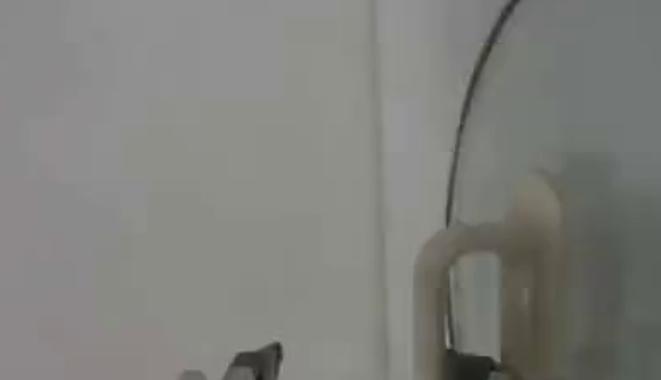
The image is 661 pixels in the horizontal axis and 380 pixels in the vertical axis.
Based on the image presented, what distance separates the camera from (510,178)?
271 millimetres

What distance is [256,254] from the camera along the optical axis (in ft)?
1.674

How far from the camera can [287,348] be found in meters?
0.525

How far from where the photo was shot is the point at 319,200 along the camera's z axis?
0.513 meters

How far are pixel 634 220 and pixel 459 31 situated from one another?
16.8cm

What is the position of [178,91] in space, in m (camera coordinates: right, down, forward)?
(-0.129, -0.083, 0.483)

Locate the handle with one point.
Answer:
(494,271)

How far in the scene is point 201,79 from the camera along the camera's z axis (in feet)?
1.589

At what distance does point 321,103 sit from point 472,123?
216 mm

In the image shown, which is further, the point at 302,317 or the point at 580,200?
the point at 302,317

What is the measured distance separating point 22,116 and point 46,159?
0.127 feet

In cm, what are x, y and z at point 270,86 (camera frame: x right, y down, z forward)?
(-5.2, -9.0, 49.4)

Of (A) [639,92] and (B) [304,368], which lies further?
(B) [304,368]

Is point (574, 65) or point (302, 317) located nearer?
point (574, 65)

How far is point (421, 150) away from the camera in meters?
0.402

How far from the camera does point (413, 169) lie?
0.425m

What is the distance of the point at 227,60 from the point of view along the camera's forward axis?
48.5 centimetres

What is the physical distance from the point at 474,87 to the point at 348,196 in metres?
0.231
